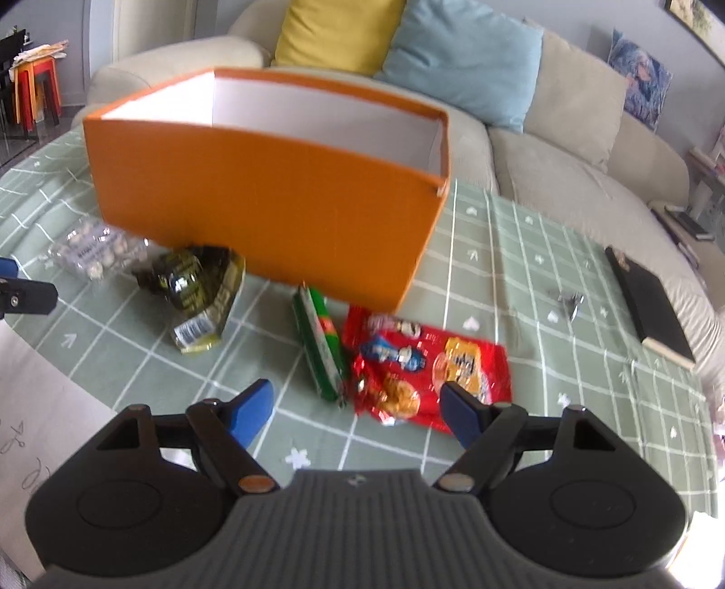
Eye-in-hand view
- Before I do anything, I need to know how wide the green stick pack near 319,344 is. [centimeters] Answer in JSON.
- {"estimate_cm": 2.3}
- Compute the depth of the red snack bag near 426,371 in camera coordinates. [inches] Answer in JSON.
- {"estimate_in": 7.8}
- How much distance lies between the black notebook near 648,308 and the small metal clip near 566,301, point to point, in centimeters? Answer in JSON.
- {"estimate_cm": 17.8}
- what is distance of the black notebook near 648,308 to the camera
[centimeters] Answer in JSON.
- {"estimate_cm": 34.4}
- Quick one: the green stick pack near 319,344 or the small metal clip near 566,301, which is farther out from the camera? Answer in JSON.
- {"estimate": "small metal clip"}
